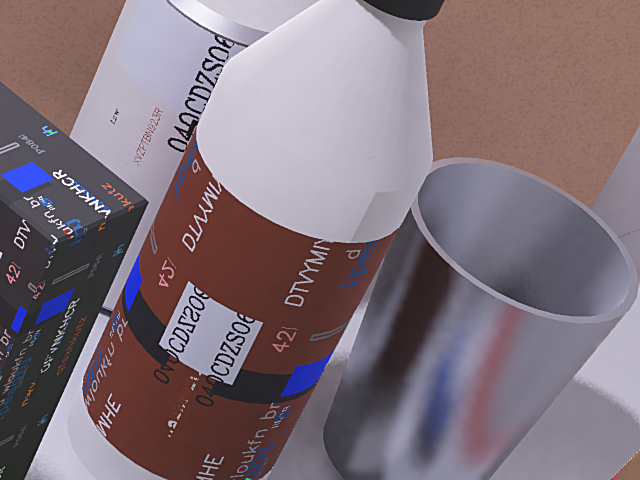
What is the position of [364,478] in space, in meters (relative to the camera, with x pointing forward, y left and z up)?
(0.771, -0.015, -0.078)

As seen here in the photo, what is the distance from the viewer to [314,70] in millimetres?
653

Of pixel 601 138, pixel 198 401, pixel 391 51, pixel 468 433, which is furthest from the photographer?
pixel 601 138

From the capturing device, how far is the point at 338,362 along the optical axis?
32.54 inches

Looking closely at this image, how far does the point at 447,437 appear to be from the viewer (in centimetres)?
74.9

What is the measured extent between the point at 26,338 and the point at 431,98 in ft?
1.093

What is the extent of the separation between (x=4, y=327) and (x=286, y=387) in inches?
6.77

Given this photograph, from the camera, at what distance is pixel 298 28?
661 mm

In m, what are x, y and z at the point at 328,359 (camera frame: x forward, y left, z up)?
(0.715, -0.003, -0.036)

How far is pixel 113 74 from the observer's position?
759mm

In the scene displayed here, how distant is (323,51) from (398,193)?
0.154ft

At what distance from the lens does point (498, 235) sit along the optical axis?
785 millimetres

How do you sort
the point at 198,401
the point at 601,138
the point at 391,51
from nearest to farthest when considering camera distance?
the point at 391,51 < the point at 198,401 < the point at 601,138

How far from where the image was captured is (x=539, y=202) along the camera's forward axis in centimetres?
77.8

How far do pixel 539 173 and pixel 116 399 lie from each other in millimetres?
230

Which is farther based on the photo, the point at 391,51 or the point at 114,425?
the point at 114,425

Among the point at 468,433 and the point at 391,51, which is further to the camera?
the point at 468,433

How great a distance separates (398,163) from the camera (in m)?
0.663

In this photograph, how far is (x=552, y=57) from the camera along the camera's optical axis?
33.40 inches

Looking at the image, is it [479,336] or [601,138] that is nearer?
[479,336]

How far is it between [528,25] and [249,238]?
21.0cm

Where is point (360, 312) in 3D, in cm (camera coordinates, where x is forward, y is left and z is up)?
(85.6, -1.5, -2.6)

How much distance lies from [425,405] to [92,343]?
0.116 m
